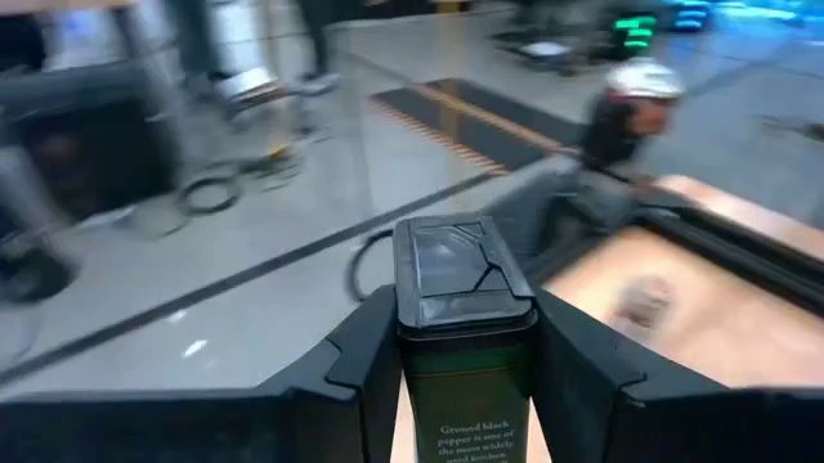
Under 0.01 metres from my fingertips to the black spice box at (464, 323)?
No
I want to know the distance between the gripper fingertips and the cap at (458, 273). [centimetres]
1.5
